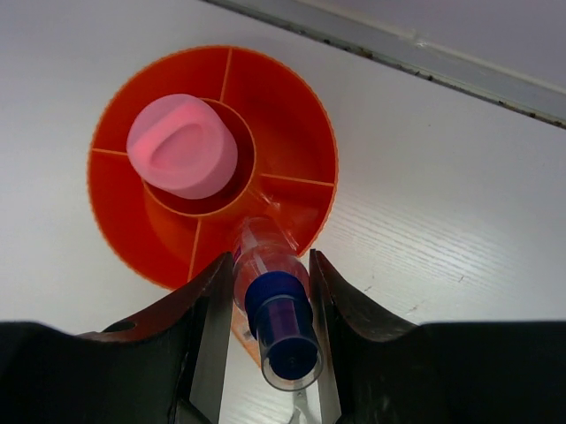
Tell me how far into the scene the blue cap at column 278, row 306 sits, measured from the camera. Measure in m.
0.108 metres
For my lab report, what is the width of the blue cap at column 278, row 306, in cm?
1.8 centimetres
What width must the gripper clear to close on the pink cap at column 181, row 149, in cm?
4.6 centimetres
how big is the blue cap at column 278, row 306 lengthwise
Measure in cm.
3.9 centimetres
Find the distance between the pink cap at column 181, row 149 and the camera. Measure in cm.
13.9 centimetres
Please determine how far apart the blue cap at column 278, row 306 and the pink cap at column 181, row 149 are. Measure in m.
0.074 metres
